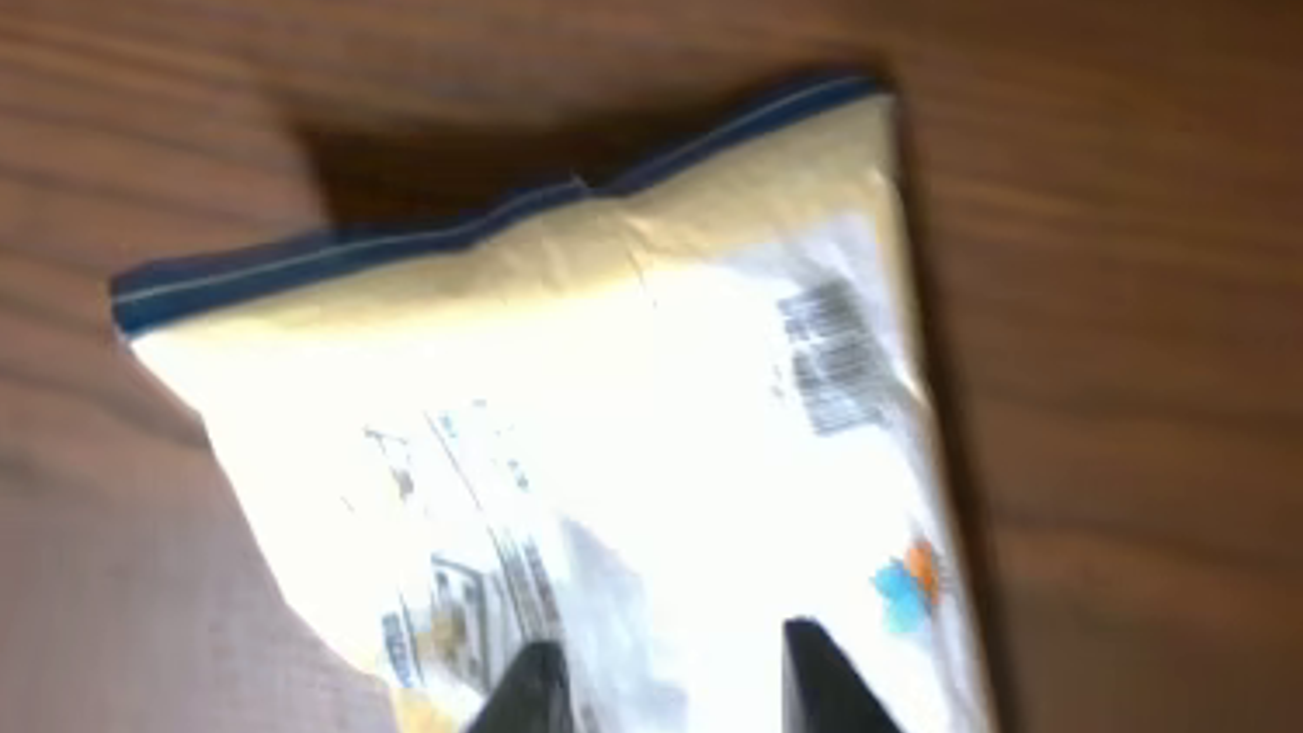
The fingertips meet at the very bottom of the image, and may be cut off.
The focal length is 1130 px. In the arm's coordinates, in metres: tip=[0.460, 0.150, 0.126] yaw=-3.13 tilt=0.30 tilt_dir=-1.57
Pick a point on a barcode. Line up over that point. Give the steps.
Barcode: at (835, 342)
Going straight down, the gripper lands at: (644, 402)
Offset right in the picture ~ 0.037 m
Offset up in the picture ~ 0.012 m
Picture right, in the arm's axes = (cos(yaw), sin(yaw)) = (cos(-3.13), sin(-3.13)) = (-1.000, -0.012)
Picture up, in the arm's axes = (-sin(yaw), cos(yaw)) = (0.012, -1.000)
Move = offset right * picture right + offset up * picture up = 0.037 * (-1.000, -0.012) + 0.012 * (0.012, -1.000) = (-0.037, -0.012) m
Target = tip + move = (0.460, 0.150) + (-0.037, -0.012) = (0.423, 0.138) m
Distance to move = sqrt((-0.037)**2 + (-0.012)**2) = 0.039 m
Lined up to begin with (within 0.02 m)? 0.039 >= 0.02, so no
